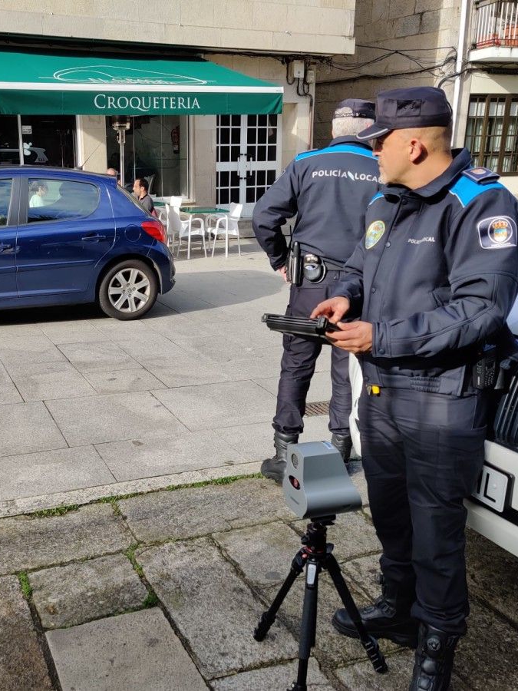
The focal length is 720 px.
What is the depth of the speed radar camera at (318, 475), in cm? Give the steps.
Edges: (283, 492), (359, 492)
Real span ≈ 23.4 cm
Span in the image = 359 - 283 = 76 px
Depth = focal length · real span / span in the image = 720 · 23.4 / 76 = 221.7 cm
